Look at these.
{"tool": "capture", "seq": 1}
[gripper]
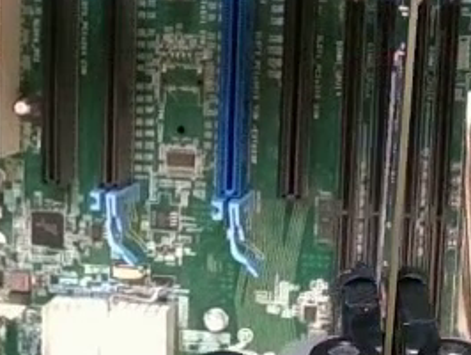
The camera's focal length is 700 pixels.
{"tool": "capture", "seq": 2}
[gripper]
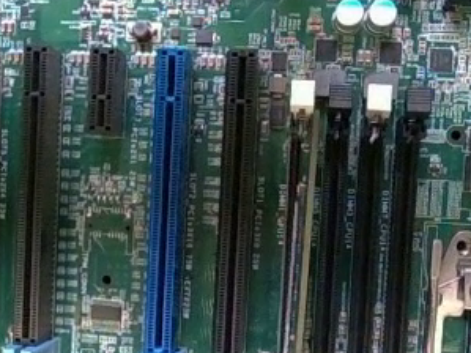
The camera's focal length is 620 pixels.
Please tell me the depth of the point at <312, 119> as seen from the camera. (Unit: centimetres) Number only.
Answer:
17.5
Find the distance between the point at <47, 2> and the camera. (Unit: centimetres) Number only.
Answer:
19.7
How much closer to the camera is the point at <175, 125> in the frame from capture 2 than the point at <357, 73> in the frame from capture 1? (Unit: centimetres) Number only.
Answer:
4.1
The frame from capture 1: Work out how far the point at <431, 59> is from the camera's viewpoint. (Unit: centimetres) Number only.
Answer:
21.9
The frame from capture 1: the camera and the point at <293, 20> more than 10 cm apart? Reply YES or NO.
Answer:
YES
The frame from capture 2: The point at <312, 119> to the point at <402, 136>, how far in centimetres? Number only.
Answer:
2.7
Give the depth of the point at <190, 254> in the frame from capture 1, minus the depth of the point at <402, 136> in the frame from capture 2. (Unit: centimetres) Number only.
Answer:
7.1
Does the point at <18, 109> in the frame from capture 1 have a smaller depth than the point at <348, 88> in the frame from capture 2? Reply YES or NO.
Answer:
NO
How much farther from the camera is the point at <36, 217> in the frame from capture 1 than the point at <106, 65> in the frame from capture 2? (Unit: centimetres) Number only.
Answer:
7.2
